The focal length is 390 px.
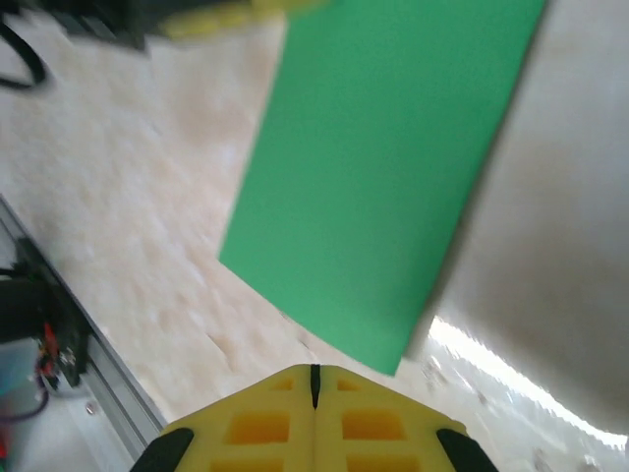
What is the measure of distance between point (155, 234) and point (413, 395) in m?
0.179

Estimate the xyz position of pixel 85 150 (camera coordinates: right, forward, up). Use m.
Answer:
(-0.180, 0.302, 0.070)

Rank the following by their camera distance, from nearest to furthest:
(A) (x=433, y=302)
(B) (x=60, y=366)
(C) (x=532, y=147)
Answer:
(C) (x=532, y=147), (A) (x=433, y=302), (B) (x=60, y=366)

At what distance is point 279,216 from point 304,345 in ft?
0.181

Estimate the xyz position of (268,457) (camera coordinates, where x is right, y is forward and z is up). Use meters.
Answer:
(-0.007, 0.058, -0.033)

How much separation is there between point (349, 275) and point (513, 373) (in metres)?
0.061

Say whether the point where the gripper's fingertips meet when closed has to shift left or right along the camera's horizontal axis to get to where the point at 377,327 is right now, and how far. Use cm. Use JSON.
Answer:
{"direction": "right", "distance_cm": 2.2}

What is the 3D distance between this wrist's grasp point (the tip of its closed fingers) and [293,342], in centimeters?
7.4

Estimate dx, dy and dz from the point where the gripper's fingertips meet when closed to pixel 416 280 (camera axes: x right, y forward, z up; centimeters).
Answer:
(3.2, 3.3, 2.2)

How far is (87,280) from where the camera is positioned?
0.322 m

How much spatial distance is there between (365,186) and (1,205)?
22.50 inches

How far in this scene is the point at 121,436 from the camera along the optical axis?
298 mm

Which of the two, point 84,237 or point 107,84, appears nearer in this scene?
point 107,84

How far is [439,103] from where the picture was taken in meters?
0.116

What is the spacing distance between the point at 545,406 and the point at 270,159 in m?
0.130

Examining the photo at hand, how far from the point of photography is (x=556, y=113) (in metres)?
0.097

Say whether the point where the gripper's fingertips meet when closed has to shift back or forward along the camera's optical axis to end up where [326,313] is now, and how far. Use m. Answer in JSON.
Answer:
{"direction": "forward", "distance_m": 0.059}

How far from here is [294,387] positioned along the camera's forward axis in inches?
3.12

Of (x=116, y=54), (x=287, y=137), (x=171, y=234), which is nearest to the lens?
(x=287, y=137)

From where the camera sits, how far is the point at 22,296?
1.164ft

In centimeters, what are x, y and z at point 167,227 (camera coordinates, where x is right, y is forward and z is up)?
(-8.7, 22.8, 0.7)

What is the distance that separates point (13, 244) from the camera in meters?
0.476

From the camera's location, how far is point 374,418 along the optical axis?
0.234 feet

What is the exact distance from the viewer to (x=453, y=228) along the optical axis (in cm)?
11.7

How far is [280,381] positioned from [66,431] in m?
0.431

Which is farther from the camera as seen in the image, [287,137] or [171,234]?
[171,234]

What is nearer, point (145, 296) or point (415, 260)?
point (415, 260)
